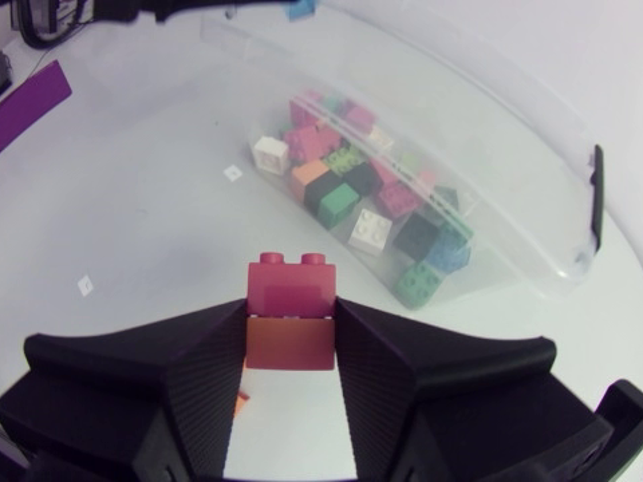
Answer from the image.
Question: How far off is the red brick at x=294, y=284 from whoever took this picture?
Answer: 10.6 centimetres

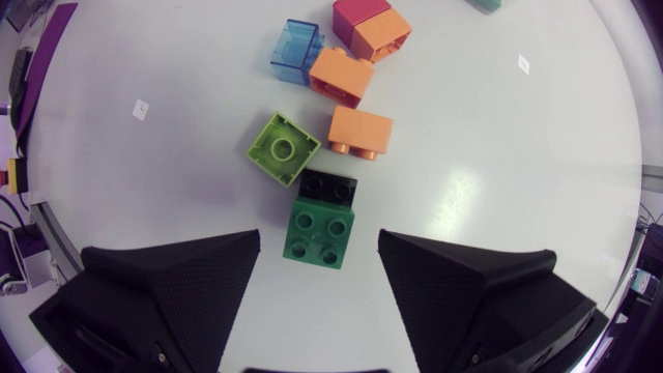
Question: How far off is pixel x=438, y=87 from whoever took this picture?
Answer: 14.5 centimetres

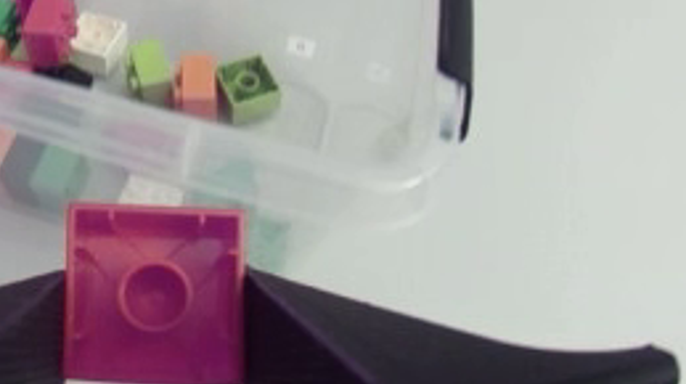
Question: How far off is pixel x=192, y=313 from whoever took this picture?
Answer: 9.5 centimetres

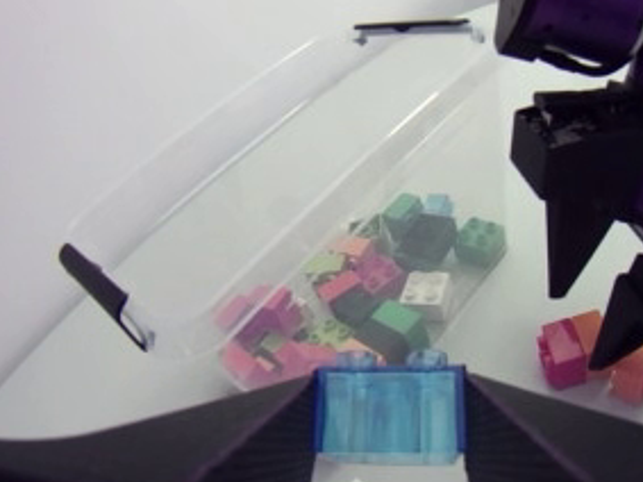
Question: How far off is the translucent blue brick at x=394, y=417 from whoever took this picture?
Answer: 10.0 centimetres

